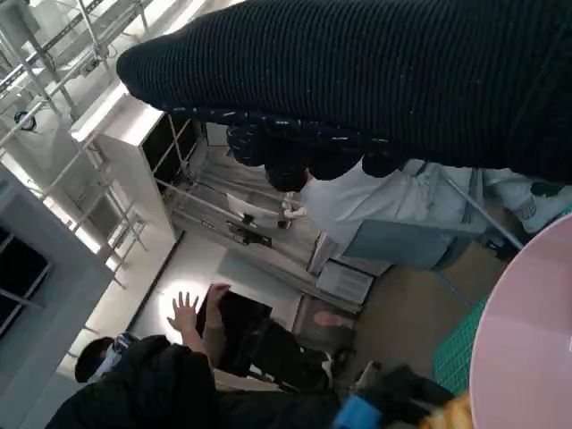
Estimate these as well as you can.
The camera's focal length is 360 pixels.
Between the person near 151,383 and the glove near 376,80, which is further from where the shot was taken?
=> The person
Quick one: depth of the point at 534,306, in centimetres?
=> ~26.1 centimetres
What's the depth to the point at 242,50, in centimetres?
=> ~8.5 centimetres
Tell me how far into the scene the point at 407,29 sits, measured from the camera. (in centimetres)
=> ~7.5 centimetres
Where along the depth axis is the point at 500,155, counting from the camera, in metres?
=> ~0.079 metres
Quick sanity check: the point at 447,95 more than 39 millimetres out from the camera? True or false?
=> True
